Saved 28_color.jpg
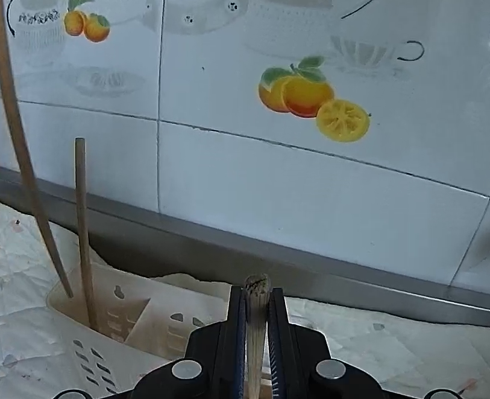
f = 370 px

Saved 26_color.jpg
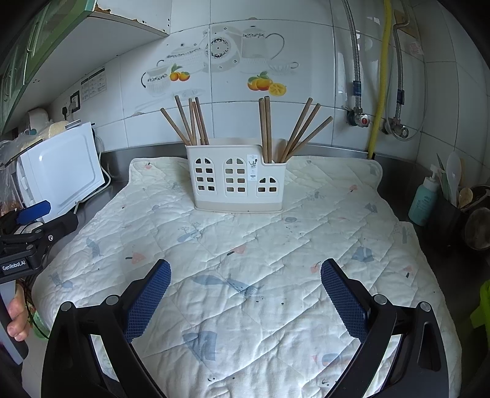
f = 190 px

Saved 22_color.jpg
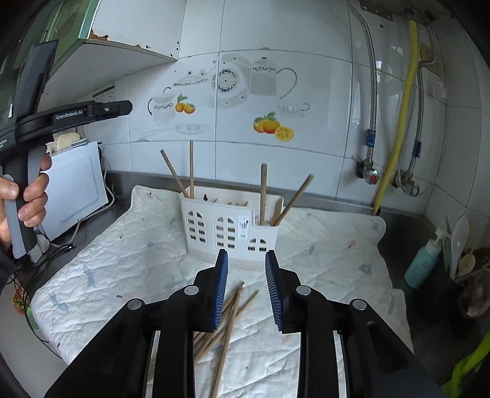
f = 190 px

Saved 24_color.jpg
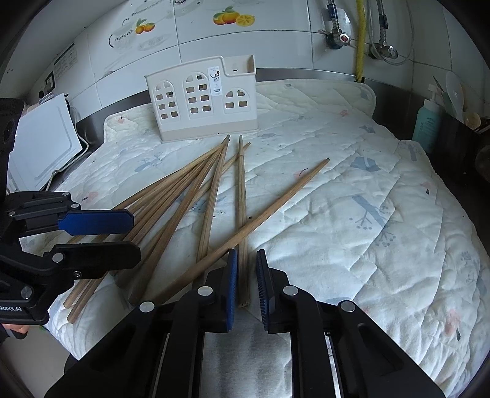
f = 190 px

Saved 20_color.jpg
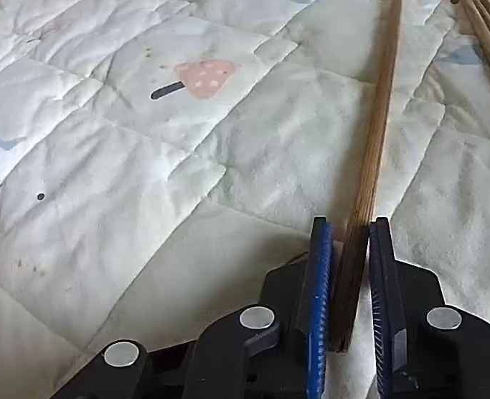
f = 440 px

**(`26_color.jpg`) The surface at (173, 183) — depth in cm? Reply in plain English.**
52.7 centimeters.

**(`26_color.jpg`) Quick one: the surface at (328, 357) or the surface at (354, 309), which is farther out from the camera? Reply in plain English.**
The surface at (328, 357) is deeper.

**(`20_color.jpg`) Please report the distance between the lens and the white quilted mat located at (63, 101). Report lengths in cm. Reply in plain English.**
Its depth is about 18.4 centimeters.

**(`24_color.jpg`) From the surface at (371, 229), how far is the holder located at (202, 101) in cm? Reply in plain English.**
Estimated: 30.0 centimeters.

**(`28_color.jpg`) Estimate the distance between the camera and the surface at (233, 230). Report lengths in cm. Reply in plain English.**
Estimated at 39.8 centimeters.

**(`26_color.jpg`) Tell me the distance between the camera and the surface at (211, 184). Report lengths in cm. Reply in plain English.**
It's roughly 37.3 centimeters from the lens.

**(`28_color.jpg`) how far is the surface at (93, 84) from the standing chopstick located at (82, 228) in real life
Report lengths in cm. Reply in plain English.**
They're about 17.8 centimeters apart.

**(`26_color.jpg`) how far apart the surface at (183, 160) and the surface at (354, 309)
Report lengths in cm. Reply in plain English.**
Best guess: 54.1 centimeters.

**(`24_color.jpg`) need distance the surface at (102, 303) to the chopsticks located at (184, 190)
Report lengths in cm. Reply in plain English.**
14.3 centimeters

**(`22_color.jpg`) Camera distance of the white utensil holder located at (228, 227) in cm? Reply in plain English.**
34.4 centimeters or so.

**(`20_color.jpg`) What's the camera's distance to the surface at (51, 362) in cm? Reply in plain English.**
It's 11.4 centimeters away.

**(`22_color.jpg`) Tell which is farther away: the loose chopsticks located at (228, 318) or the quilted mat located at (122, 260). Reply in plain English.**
That's the quilted mat.

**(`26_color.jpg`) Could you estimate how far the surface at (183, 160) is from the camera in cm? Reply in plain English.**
It's 52.0 centimeters away.

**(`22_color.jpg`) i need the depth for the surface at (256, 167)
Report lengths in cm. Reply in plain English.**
Depth: 48.0 centimeters.

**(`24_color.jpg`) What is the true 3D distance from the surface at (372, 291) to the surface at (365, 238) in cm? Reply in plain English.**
approx 4.6 centimeters

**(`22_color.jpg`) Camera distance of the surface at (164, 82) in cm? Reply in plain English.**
It's about 42.3 centimeters away.

